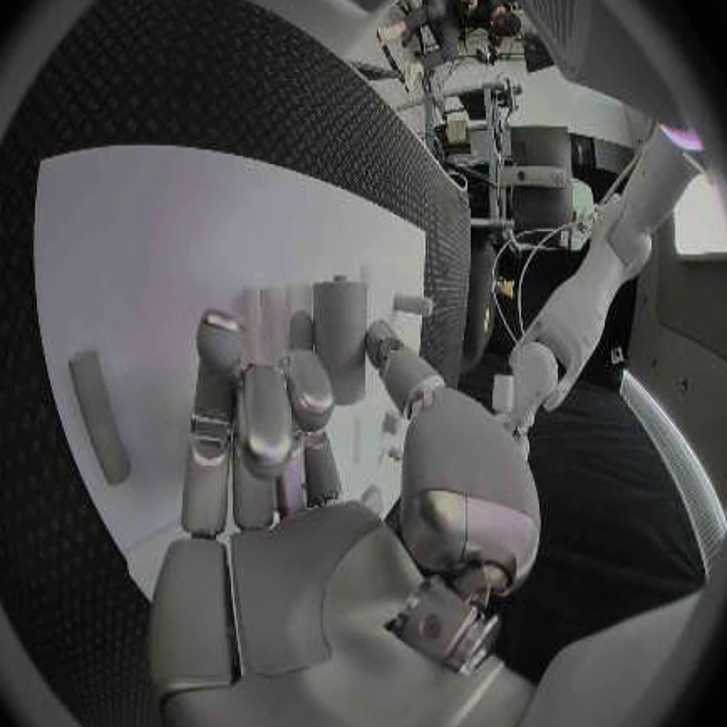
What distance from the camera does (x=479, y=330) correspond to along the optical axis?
136.0 centimetres

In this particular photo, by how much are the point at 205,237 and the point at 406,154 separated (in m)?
0.274

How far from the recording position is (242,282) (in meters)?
0.119

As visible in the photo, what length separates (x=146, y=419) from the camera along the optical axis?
3.23 inches

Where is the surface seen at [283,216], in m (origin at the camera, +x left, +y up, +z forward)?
(0.052, 0.080, 0.134)

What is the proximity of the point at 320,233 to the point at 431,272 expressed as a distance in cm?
25.6

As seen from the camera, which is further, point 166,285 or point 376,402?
point 376,402

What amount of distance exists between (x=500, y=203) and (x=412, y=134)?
1052mm

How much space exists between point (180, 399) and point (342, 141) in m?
0.206

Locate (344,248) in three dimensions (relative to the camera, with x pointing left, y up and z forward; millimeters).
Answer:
(16, 79, 184)

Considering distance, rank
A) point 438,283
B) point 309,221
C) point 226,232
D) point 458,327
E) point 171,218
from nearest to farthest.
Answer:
point 171,218
point 226,232
point 309,221
point 438,283
point 458,327

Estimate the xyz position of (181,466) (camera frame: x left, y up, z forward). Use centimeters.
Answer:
(10.7, -4.9, 10.0)

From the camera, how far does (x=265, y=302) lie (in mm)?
134

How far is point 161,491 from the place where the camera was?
8.9 cm

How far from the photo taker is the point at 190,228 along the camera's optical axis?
0.289ft

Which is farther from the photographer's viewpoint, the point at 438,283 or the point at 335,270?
the point at 438,283

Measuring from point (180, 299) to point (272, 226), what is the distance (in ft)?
0.224

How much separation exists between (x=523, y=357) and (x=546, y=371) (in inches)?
1.70

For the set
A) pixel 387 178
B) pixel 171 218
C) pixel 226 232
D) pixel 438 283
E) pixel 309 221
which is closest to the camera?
pixel 171 218

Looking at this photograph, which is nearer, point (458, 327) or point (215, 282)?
point (215, 282)

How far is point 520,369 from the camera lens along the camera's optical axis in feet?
1.047

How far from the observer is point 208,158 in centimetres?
8.7

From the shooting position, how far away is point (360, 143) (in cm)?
18.3
